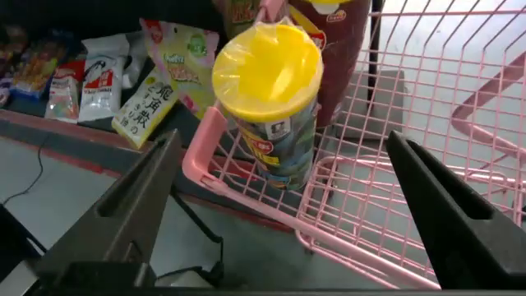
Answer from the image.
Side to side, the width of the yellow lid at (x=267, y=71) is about 0.07m.
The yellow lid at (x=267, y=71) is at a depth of 0.16m.
